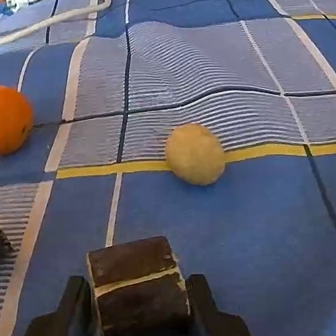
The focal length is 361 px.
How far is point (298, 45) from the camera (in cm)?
22.1
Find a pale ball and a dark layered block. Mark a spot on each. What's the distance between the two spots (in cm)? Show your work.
Pale ball: pixel (196, 154), depth ≈ 14.8 cm
Dark layered block: pixel (137, 287), depth ≈ 10.0 cm
Offset across the image ≈ 4.9 cm
Depth offset = 14.8 - 10.0 = 4.8 cm
Distance = sqrt(offset across the image^2 + depth offset^2) = sqrt(4.9^2 + 4.8^2) = 6.9 cm
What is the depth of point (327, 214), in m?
0.130
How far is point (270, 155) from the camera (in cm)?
16.0
